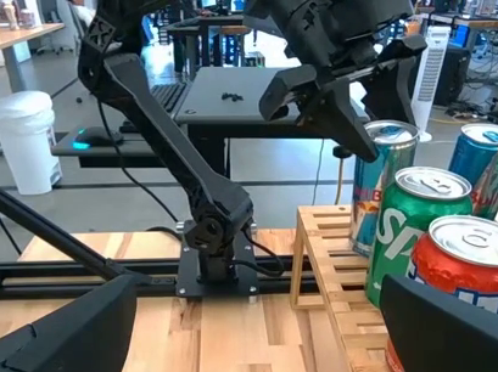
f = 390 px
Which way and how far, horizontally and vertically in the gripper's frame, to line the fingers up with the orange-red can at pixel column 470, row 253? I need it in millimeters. Go 129 mm to the right and 40 mm down.
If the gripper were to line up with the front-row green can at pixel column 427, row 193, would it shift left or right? Right, judging by the image.
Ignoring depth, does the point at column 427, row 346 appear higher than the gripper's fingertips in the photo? No.
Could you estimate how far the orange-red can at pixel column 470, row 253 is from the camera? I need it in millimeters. The depth is 222 mm.
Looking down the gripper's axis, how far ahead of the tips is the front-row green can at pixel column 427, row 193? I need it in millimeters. Roughly 175 mm.
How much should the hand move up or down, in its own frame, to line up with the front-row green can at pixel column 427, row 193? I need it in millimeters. It's 25 mm down.
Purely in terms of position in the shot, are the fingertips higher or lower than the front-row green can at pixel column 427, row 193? The fingertips are lower in the shot.
